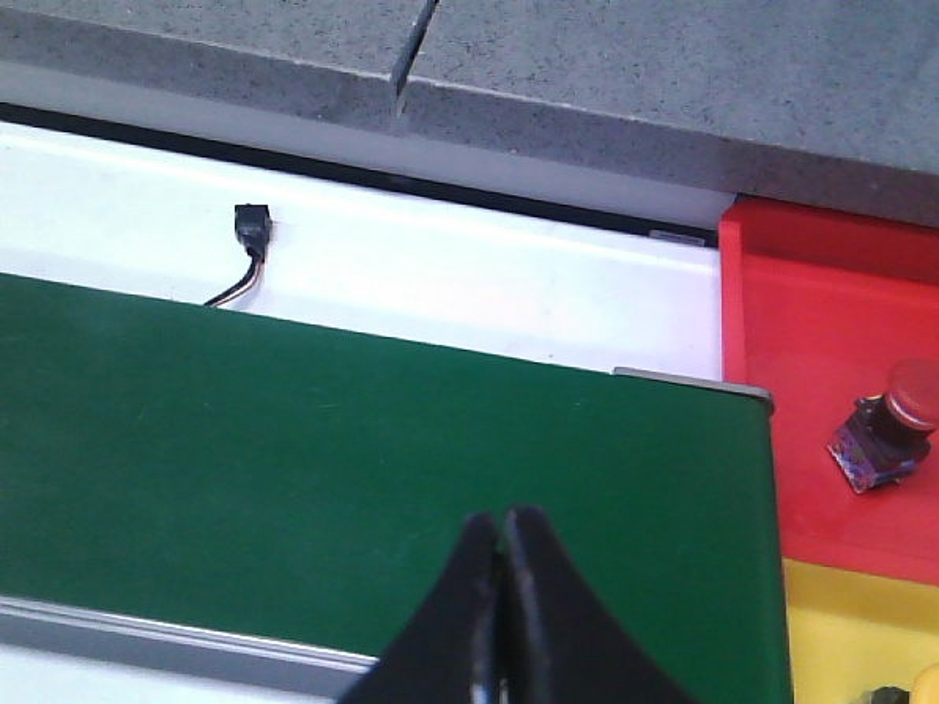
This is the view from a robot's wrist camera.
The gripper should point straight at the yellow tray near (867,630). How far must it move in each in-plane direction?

0.173 meters to the right and 0.184 meters down.

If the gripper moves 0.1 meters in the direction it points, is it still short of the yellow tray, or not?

Yes.

